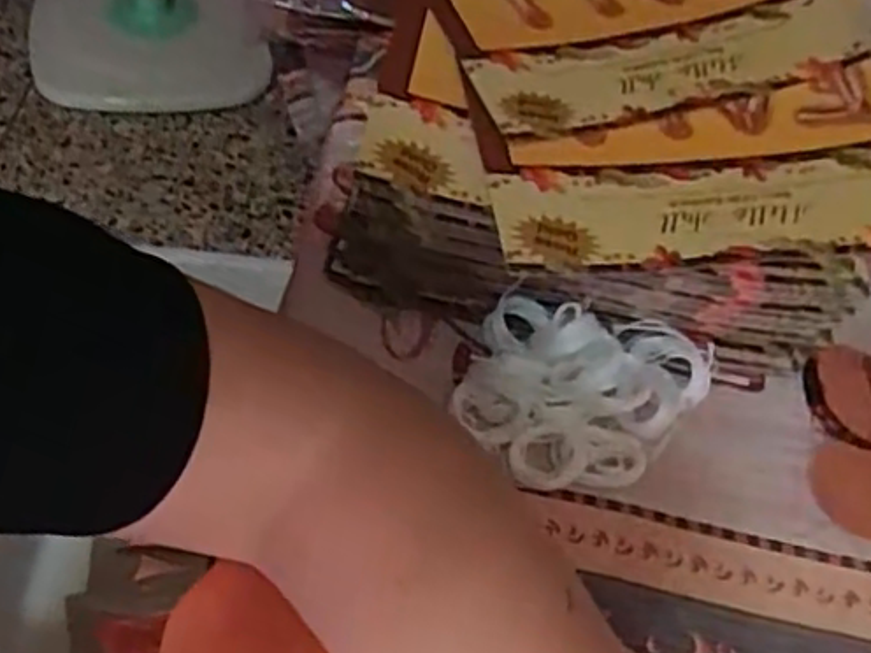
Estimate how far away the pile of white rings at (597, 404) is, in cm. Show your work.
Endpoints: (452, 391), (709, 391)
Actual size ≈ 10.5 cm
Size in the image = 709 - 452 = 257 px
Focal length ≈ 1000 px
Depth = focal length × actual size / size in the image = 1000 × 10.5 / 257 = 40.9 cm
